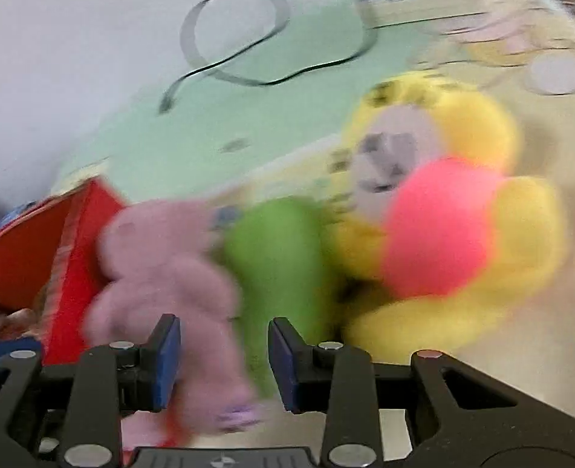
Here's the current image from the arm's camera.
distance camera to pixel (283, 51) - 56.1 cm
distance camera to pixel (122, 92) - 69.1 cm
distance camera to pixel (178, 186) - 49.9 cm
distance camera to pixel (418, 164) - 23.6 cm
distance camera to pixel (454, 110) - 22.7 cm
